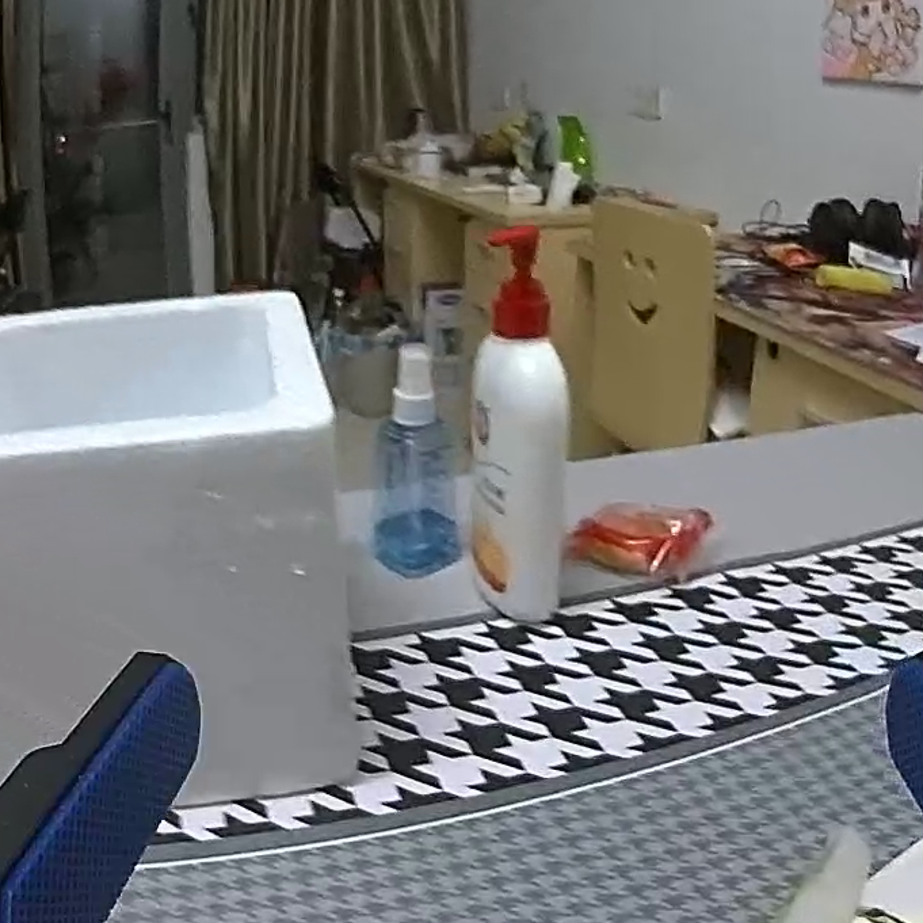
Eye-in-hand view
### Reading the objects left to right like words in a sentence, does the red packet at (644, 536) come after or before the blue spray bottle at (416, 466)?
Options: after | before
after

### From the camera's angle, does the red packet at (644, 536) head right if it's pushed away from the blue spray bottle at (416, 466)?
Options: no | yes
yes

### Which half of a non-mirrored copy of this photo contains the part of the white foam box at (115, 499), left or right?
Options: left | right
left

